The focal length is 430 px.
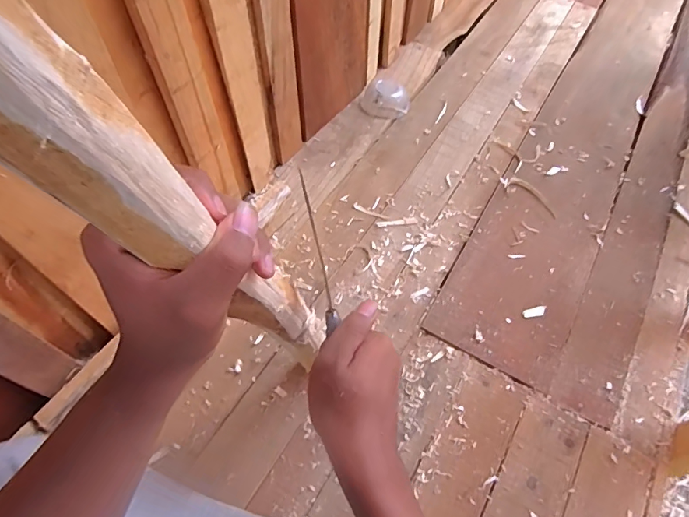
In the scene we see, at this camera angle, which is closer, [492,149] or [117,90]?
[117,90]

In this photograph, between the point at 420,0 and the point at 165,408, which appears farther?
the point at 420,0

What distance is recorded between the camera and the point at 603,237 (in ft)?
2.315

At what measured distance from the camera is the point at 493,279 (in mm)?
662

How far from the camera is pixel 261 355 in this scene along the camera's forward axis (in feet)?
1.975

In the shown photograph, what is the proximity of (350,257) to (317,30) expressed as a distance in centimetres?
36.0

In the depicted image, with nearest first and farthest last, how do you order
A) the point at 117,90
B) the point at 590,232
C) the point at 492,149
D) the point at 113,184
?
the point at 113,184 → the point at 117,90 → the point at 590,232 → the point at 492,149

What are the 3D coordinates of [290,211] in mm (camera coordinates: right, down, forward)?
(-88, -77, 717)

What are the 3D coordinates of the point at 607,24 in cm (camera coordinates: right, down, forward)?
(66.7, -59.2, 107.0)

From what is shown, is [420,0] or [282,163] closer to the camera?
[282,163]

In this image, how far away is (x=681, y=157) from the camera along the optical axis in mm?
813

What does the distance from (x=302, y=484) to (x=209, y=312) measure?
1.287ft

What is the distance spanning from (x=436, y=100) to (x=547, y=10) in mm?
504

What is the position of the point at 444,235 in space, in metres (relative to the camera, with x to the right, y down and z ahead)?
(0.166, -0.038, 0.710)

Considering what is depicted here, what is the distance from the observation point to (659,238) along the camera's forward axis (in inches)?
27.52

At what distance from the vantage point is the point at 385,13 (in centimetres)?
84.3

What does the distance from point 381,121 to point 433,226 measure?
0.269 meters

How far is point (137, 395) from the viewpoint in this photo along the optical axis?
0.263 m

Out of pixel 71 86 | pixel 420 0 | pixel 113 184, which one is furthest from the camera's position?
pixel 420 0

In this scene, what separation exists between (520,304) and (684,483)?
0.697 metres

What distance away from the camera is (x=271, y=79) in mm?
651

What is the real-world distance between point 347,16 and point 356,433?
691 millimetres

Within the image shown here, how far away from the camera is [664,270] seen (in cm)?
67.1
